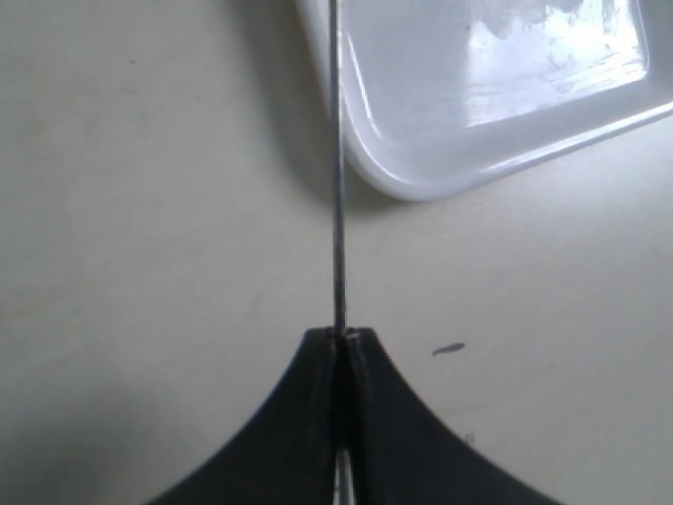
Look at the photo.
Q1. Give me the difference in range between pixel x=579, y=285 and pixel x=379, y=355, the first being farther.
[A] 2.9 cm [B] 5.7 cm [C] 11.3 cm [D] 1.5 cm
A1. [C]

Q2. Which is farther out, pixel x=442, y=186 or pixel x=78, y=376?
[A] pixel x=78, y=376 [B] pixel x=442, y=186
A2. [B]

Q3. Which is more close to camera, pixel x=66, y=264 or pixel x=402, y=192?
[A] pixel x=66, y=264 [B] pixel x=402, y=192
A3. [A]

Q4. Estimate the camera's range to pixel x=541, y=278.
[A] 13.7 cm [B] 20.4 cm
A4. [B]

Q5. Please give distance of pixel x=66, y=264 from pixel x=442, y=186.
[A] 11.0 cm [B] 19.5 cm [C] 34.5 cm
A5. [A]

